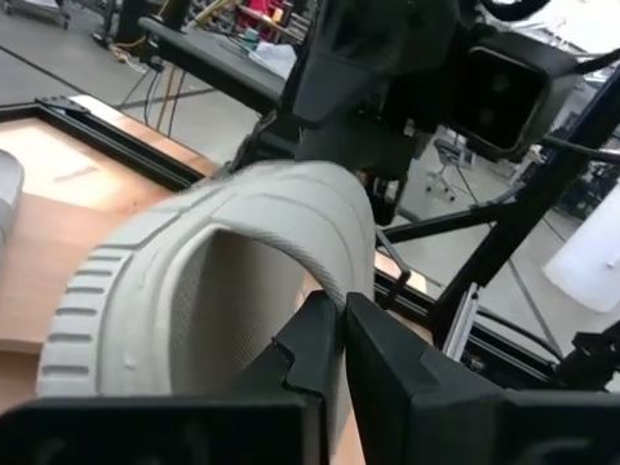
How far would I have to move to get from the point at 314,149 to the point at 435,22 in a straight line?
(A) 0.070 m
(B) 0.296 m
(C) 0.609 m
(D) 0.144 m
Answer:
(A)
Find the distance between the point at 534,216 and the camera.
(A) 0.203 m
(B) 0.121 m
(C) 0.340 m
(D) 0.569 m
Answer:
(D)
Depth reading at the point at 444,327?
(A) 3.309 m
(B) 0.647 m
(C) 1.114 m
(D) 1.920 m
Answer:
(B)
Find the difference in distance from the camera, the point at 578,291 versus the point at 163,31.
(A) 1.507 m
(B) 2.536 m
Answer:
(B)
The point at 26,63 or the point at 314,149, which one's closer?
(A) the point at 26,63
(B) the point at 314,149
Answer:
(B)
